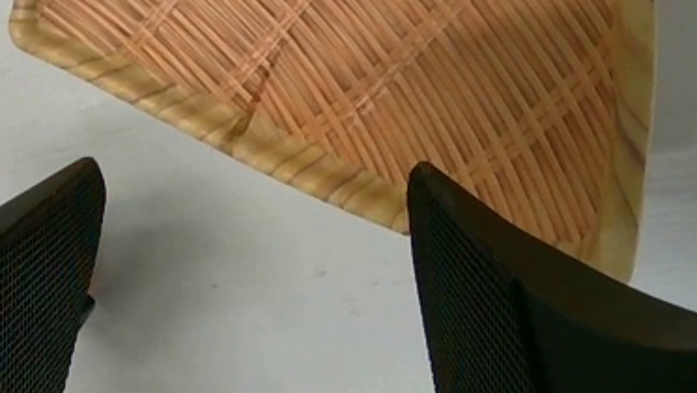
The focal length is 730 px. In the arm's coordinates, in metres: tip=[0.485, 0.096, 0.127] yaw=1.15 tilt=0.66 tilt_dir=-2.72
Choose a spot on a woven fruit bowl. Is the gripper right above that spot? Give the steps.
Woven fruit bowl: pixel (471, 62)
Spot straight below the gripper: (424, 22)
Offset right in the picture ≈ 0.017 m
Offset up in the picture ≈ -0.007 m
Picture right, in the arm's axes = (cos(yaw), sin(yaw)) = (cos(1.15), sin(1.15)) = (0.408, 0.913)
Picture up, in the arm's axes = (-sin(yaw), cos(yaw)) = (-0.913, 0.408)
Move = offset right * picture right + offset up * picture up = 0.017 * (0.408, 0.913) + (-0.007) * (-0.913, 0.408) = (0.013, 0.013) m
Target = tip + move = (0.485, 0.096) + (0.013, 0.013) = (0.498, 0.109) m
Distance to move = sqrt(0.013^2 + 0.013^2) = 0.018 m
Lined up (within 0.02 m)? 0.018 < 0.02, so yes
